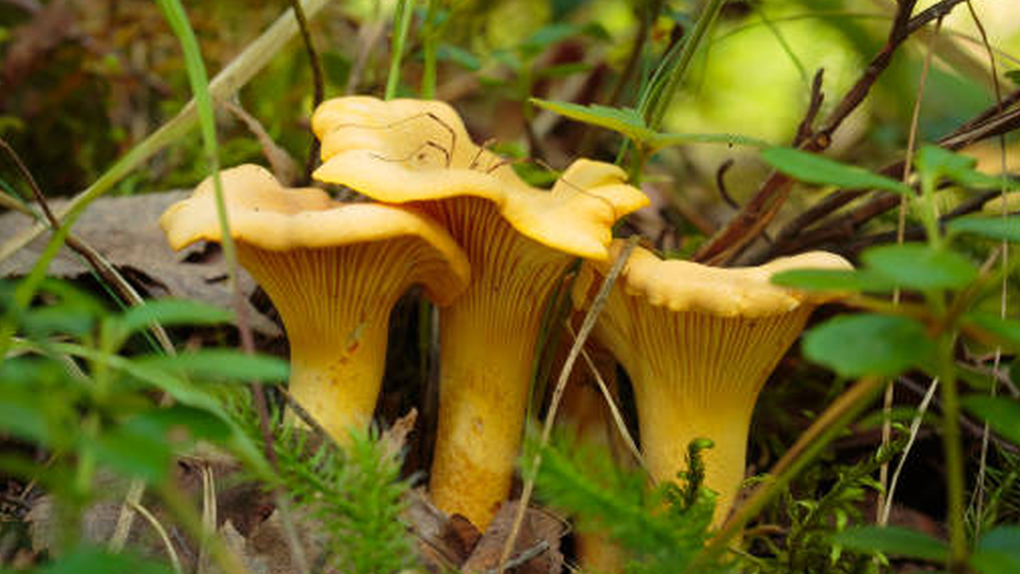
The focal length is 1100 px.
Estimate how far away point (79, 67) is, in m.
0.288
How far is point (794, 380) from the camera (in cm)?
22.3
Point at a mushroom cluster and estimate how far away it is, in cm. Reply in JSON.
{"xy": [489, 292], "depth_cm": 19.2}
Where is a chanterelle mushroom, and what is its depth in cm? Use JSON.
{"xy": [499, 263], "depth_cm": 18.8}
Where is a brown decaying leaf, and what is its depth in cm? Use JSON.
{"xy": [120, 247], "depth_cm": 22.7}
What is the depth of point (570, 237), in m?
0.163
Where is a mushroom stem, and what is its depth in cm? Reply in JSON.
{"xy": [487, 356], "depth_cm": 19.5}
